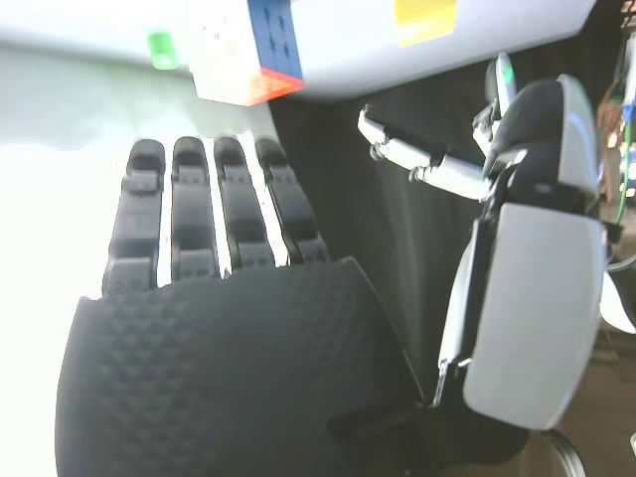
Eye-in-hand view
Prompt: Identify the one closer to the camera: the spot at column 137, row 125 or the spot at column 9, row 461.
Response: the spot at column 9, row 461

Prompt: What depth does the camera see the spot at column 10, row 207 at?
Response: 35.2 cm

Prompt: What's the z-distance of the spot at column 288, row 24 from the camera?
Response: 37.7 cm

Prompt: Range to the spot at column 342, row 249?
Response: 92.8 cm

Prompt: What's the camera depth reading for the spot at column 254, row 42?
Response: 32.5 cm

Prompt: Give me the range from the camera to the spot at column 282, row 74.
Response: 35.6 cm

